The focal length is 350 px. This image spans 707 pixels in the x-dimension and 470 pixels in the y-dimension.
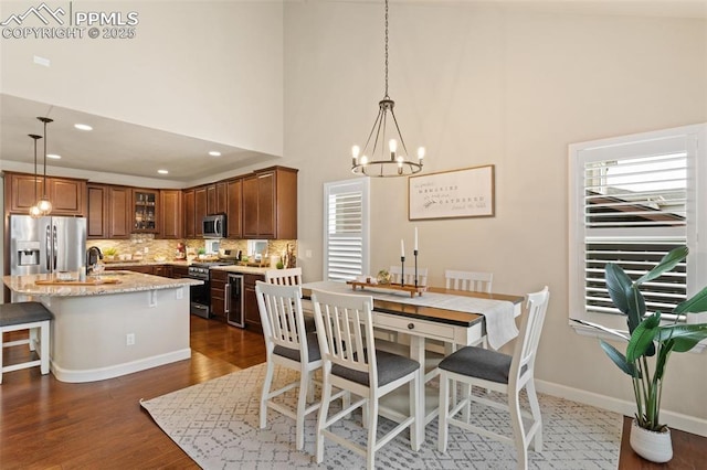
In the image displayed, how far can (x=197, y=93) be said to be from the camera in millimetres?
4570

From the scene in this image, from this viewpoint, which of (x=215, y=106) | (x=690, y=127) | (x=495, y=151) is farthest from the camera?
(x=215, y=106)

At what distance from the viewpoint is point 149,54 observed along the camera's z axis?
162 inches

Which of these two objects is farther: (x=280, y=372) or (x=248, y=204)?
(x=248, y=204)

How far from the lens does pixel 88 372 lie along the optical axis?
3480 millimetres

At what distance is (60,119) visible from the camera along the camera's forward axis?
3885 mm

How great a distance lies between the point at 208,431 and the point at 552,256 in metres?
3.15

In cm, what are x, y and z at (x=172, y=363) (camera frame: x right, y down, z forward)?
(-205, 146, 397)

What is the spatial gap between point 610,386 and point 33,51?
6000mm

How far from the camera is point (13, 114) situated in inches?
147

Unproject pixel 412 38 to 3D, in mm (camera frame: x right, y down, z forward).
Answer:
(674, -2249, 3990)

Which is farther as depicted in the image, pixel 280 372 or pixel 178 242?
pixel 178 242

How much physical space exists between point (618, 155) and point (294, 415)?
317 cm

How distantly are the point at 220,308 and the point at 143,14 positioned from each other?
420 centimetres

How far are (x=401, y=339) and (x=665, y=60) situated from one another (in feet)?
10.9

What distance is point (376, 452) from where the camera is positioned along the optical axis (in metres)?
2.31

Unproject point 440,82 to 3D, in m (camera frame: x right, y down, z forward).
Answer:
(0.94, -1.65, 3.78)

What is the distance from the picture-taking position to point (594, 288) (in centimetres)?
290

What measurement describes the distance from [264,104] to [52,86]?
2577mm

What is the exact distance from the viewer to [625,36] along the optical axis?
9.06ft

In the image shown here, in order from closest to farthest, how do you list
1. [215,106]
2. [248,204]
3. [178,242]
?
[215,106]
[248,204]
[178,242]

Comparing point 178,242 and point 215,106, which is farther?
point 178,242

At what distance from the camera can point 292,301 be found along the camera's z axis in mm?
2631
